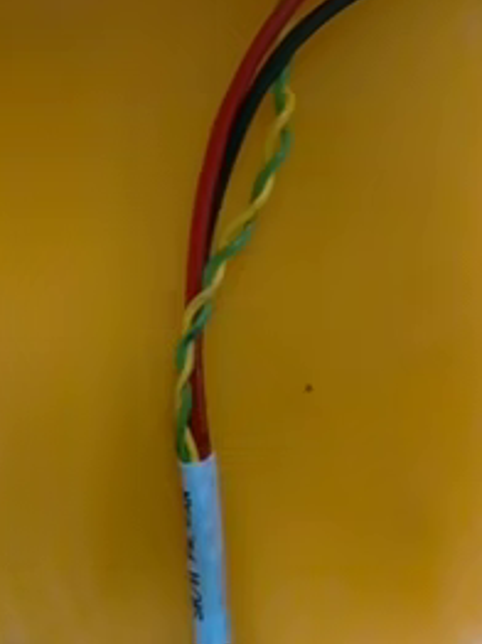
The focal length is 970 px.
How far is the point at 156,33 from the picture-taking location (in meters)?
0.111

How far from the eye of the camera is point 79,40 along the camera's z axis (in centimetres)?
11.1

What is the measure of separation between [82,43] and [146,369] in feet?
0.130

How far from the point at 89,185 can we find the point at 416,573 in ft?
0.204

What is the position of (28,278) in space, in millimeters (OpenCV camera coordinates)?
(-26, -5, 117)

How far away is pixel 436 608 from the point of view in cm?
12.3

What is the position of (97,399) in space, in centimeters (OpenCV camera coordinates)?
(-1.8, 0.9, 11.9)

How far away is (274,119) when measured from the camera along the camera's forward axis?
0.112 meters

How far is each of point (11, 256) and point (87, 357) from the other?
15 millimetres

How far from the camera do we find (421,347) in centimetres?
11.7

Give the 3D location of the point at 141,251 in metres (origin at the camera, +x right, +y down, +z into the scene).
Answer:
(-0.012, -0.008, 0.116)

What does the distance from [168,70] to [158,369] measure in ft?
0.117

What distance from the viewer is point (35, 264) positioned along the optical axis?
0.116 metres

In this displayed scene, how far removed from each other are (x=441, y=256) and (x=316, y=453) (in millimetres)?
28

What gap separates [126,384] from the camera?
0.390 feet

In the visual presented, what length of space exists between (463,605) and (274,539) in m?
0.025

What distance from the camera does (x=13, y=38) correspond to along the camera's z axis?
4.37 inches

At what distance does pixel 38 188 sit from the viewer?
0.115 m
